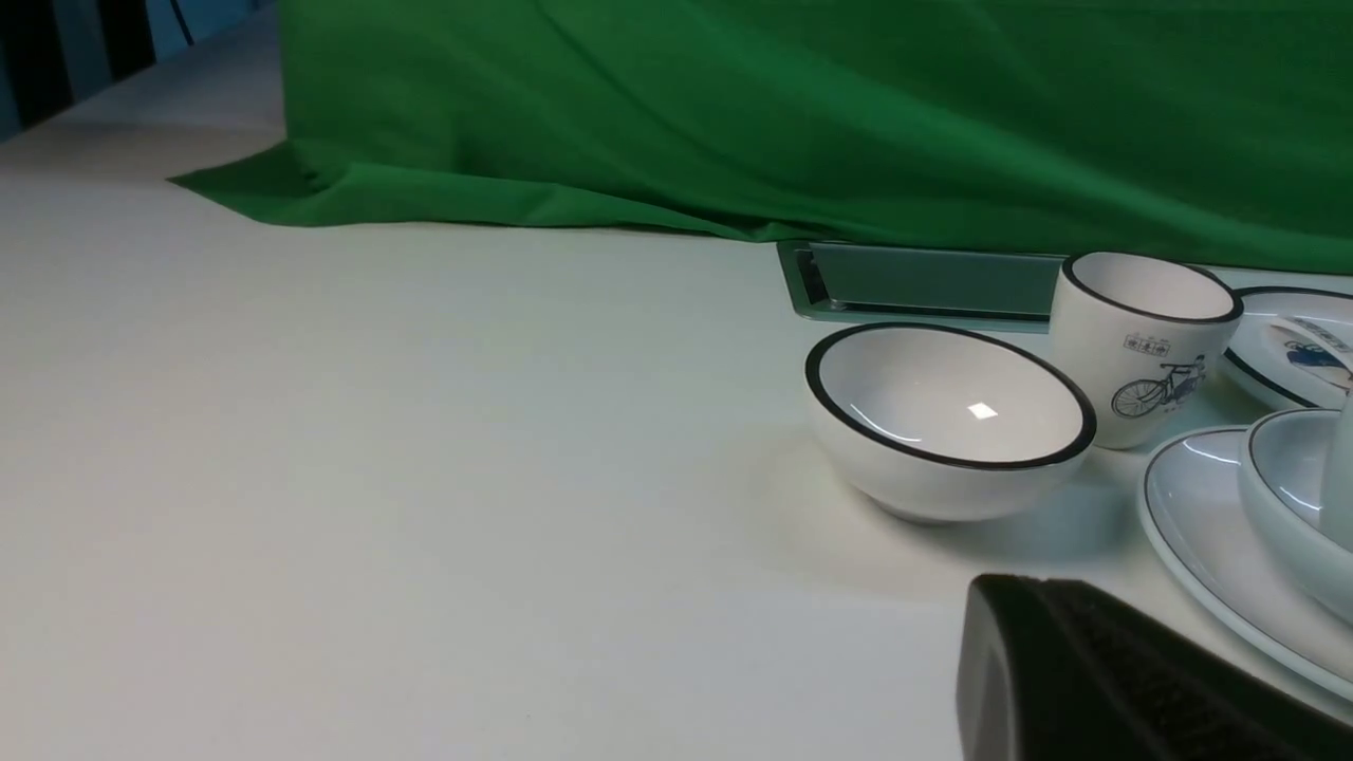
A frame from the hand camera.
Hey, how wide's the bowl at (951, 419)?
107 millimeters
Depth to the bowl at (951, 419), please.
408 millimeters
